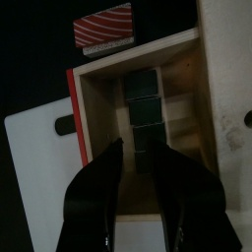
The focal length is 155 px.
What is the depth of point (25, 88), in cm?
25.6
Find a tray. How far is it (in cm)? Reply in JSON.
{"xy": [187, 108], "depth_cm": 20.4}
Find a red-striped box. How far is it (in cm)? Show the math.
Position in the image: (102, 25)
Opposite edges: (75, 41), (132, 23)
Size in the image = √((132 - 75)² + (41 - 23)²) = 60 px
Real size ≈ 7.6 cm
Depth = focal length × real size / size in the image = 155 × 7.6 / 60 = 19.6 cm
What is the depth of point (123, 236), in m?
0.244
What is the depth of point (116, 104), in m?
0.224
